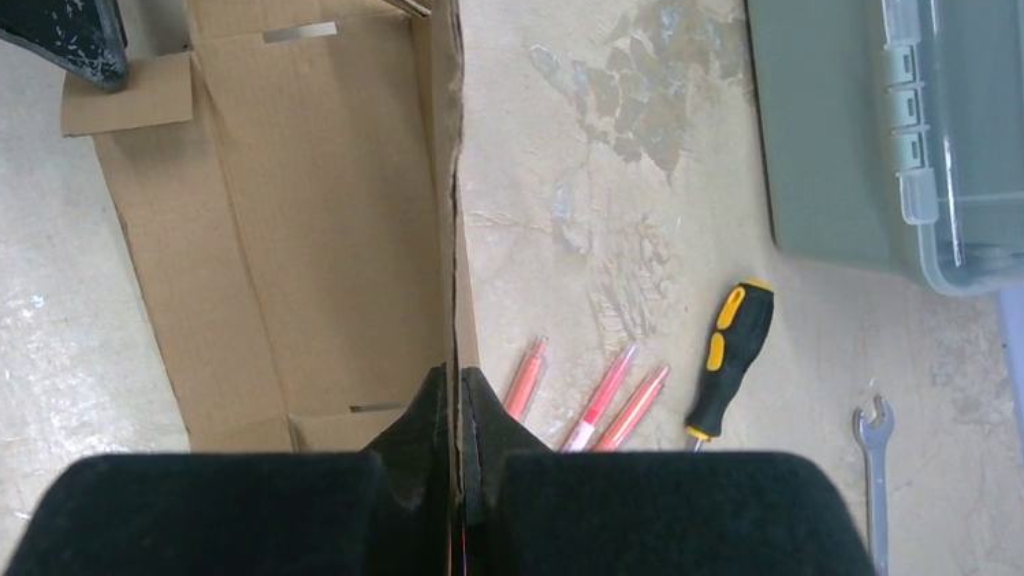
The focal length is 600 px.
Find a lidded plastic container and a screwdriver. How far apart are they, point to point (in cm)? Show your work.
Lidded plastic container: pixel (831, 82), depth ≈ 31.7 cm
Screwdriver: pixel (729, 355), depth ≈ 35.7 cm
Offset in the image plane ≈ 15.8 cm
Depth offset = 35.7 - 31.7 = 4.0 cm
Total distance = √(offset in the image plane² + depth offset²) = √(15.8² + 4.0²) = 16.3 cm
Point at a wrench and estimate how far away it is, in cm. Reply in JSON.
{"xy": [878, 467], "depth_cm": 42.8}
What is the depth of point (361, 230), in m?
0.256
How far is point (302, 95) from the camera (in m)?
0.238
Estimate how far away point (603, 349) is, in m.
0.353
